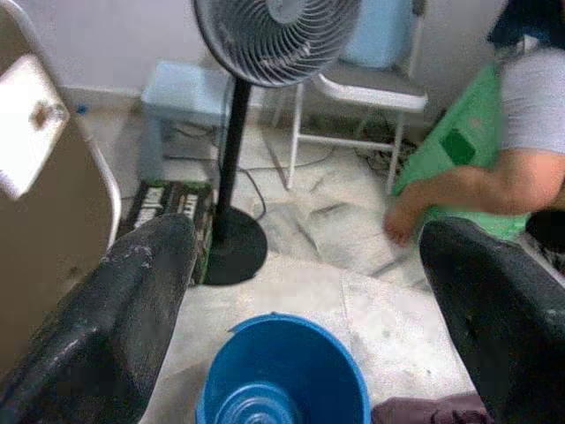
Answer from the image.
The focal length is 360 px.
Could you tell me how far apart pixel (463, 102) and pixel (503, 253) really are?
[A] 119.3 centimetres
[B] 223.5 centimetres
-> A
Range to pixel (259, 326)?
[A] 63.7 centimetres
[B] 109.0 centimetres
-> A
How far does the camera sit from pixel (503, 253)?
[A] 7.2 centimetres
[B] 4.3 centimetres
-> A
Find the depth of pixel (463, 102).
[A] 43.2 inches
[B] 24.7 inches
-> A
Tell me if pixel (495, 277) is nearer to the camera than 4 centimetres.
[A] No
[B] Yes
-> A
